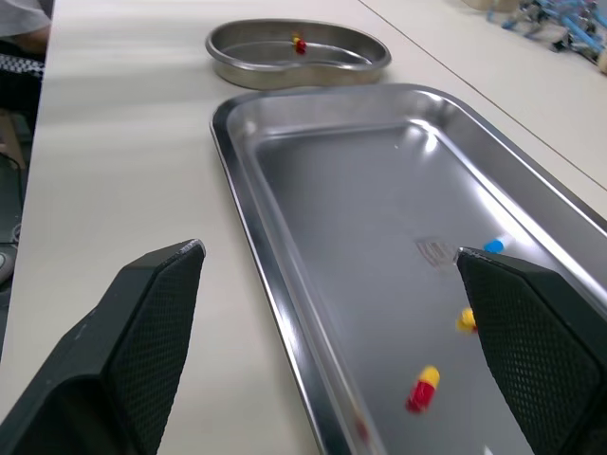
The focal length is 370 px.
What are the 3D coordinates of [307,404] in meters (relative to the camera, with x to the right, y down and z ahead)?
(0.001, 0.063, 0.133)

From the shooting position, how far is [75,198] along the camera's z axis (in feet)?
0.724

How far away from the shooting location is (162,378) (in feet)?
0.237

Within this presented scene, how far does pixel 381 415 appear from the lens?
0.155 m

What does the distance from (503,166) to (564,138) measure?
13.2 cm

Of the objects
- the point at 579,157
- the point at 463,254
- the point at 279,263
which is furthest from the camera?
the point at 579,157

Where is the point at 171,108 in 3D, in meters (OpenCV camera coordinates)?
(-0.107, -0.097, 0.296)

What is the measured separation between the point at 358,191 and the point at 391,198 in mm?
23

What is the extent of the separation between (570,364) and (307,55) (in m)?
0.394

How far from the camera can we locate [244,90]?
1.076 ft

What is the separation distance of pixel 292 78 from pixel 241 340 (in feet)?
0.774

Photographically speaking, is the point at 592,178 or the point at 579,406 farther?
the point at 592,178

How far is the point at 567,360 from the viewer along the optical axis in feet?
0.204

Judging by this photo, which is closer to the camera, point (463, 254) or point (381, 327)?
point (463, 254)

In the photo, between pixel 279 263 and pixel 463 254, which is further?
pixel 279 263

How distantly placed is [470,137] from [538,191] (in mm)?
70

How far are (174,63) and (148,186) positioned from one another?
0.575 ft

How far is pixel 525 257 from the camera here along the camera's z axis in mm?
231

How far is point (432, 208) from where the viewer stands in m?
0.251

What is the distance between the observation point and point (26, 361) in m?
0.154

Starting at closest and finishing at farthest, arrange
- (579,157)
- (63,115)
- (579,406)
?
(579,406), (63,115), (579,157)

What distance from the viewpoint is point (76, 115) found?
277 millimetres

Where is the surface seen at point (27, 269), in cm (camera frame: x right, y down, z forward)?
(-13.9, 2.0, 18.5)
